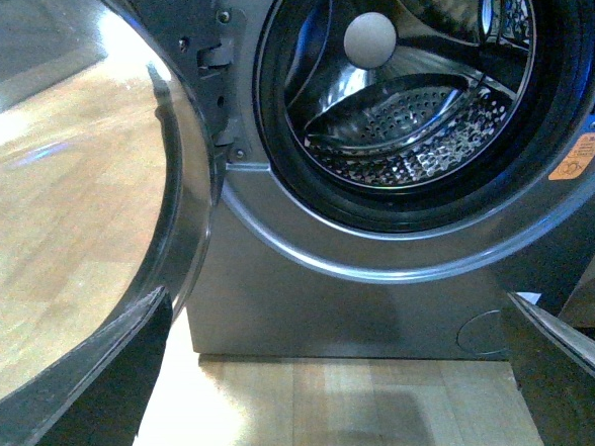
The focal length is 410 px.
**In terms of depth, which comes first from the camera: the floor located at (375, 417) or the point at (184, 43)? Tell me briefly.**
The point at (184, 43).

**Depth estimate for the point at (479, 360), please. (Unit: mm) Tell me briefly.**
Somewhere near 725 mm.

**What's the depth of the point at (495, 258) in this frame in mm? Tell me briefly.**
Looks like 562 mm.

